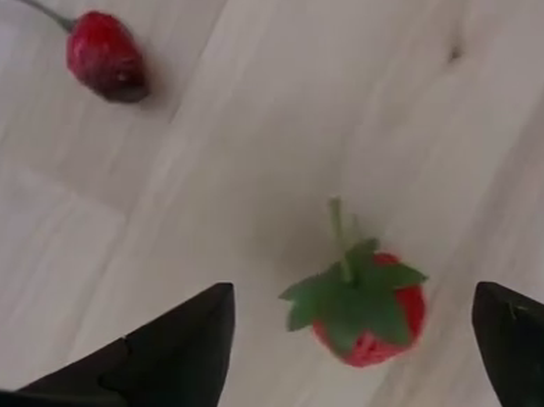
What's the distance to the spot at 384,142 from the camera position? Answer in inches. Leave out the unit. 5.4
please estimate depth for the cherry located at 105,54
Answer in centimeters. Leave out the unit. 11.7
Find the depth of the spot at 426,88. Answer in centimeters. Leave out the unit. 13.6
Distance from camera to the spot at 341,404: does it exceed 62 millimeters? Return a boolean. true
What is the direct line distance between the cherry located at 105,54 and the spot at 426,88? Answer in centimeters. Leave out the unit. 9.1
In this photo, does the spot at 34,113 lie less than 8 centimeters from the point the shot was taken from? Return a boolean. false
